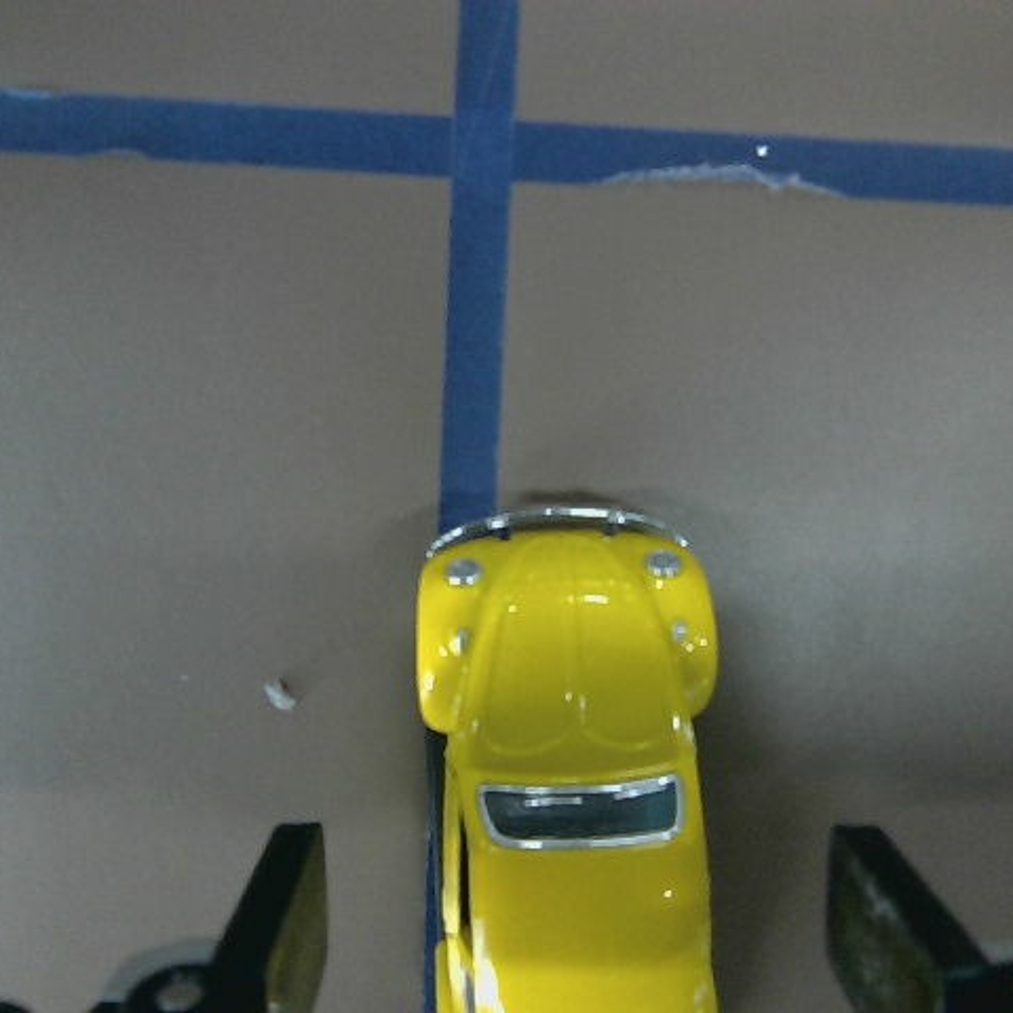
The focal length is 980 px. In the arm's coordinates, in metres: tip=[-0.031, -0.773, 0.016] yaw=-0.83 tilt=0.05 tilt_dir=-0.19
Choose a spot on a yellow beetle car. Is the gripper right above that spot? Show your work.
Yellow beetle car: pixel (564, 617)
Where the gripper would land: (573, 861)
Offset right in the picture ≈ -0.001 m
Offset up in the picture ≈ 0.043 m
Picture right, in the arm's axes = (cos(yaw), sin(yaw)) = (cos(-0.83), sin(-0.83)) = (0.675, -0.738)
Picture up, in the arm's axes = (-sin(yaw), cos(yaw)) = (0.738, 0.675)
Move = offset right · picture right + offset up · picture up = -0.001 · (0.675, -0.738) + 0.043 · (0.738, 0.675) = (0.031, 0.030) m
Target = tip + move = (-0.031, -0.773) + (0.031, 0.030) = (0.000, -0.743) m
Distance to move = √(0.031² + 0.030²) = 0.043 m
Lined up (within 0.02 m)? 0.043 ≥ 0.02, so no
